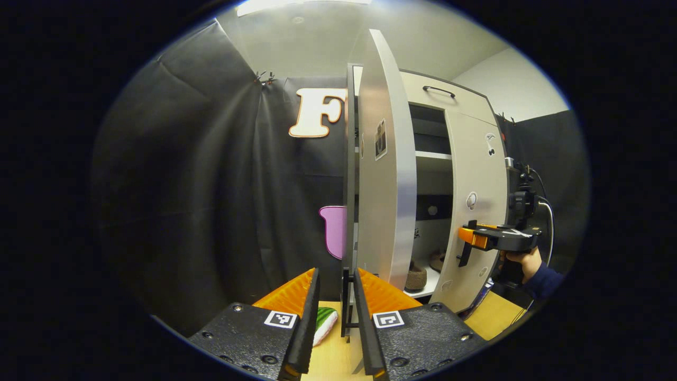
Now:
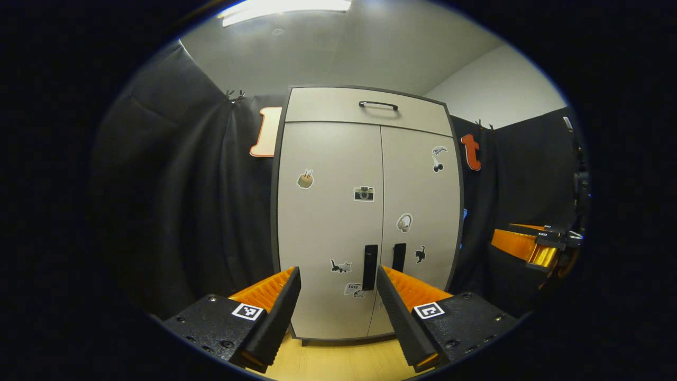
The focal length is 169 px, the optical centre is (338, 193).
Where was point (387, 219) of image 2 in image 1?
[459, 197]
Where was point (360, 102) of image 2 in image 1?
[424, 87]
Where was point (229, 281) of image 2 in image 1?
[263, 277]
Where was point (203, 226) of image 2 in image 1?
[237, 214]
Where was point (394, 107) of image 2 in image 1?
[452, 94]
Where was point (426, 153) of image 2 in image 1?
[481, 138]
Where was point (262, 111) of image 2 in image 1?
[299, 92]
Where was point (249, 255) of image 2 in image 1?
[286, 246]
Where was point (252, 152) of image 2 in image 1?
[291, 133]
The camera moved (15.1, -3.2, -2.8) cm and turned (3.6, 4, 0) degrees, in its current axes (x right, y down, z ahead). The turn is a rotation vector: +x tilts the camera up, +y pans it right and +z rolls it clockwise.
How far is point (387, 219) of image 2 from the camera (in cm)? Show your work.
Match in image 1: (459, 197)
Lens distortion: too large to triangulate
Depth by eye: about 38.1 cm
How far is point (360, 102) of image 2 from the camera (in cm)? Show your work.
Match in image 1: (424, 87)
Lens distortion: too large to triangulate
Depth by eye: about 39.8 cm
